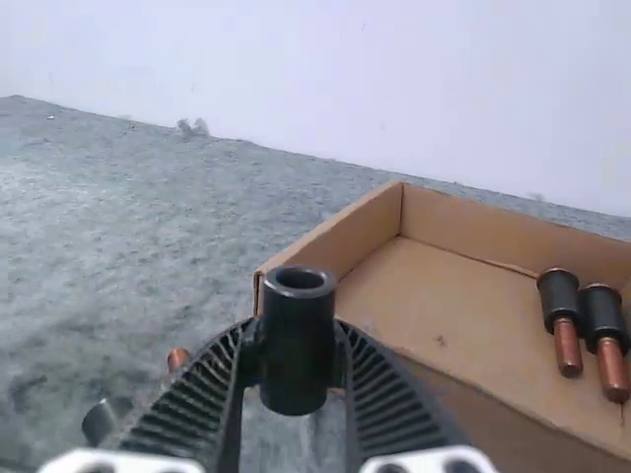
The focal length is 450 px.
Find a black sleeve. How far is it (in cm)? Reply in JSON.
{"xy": [294, 336], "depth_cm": 11.2}
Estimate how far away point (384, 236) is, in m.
0.29
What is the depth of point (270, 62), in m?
0.45
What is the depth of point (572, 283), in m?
0.25
